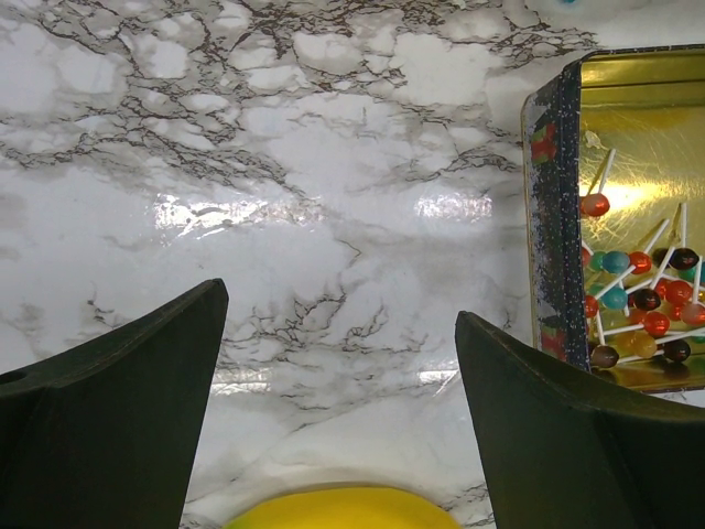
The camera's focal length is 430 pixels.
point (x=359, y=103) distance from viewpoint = 25 centimetres
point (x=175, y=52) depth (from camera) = 24 centimetres
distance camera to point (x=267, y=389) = 26 centimetres
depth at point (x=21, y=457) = 6 centimetres
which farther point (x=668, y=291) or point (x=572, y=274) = Point (x=668, y=291)
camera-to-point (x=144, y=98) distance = 24 centimetres
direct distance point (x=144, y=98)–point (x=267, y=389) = 18 centimetres
